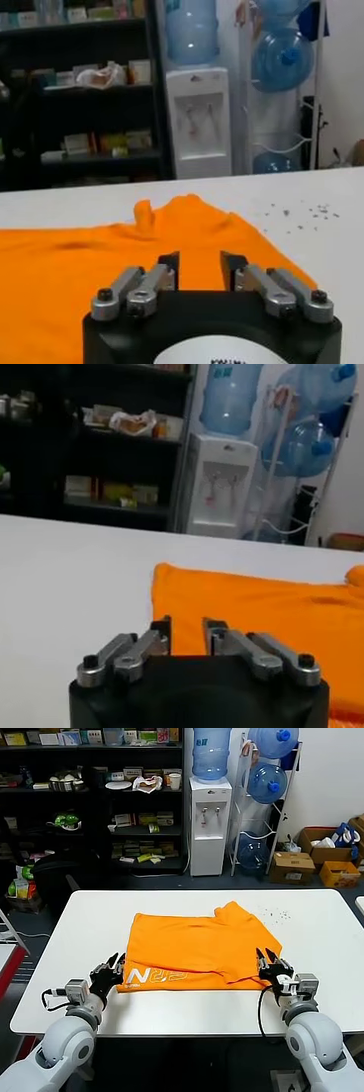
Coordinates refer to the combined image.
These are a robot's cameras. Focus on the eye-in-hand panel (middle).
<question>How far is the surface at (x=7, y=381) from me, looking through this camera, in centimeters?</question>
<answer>Close to 160.4 centimeters.</answer>
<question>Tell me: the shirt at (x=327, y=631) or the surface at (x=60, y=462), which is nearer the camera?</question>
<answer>Should be the shirt at (x=327, y=631).</answer>
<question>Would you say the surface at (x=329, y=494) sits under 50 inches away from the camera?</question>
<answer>no</answer>
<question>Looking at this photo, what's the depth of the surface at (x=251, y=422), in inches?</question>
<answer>It's roughly 72.8 inches from the lens.</answer>
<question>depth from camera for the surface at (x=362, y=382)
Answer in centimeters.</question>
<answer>Around 190.2 centimeters.</answer>
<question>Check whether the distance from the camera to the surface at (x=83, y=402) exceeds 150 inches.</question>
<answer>no</answer>
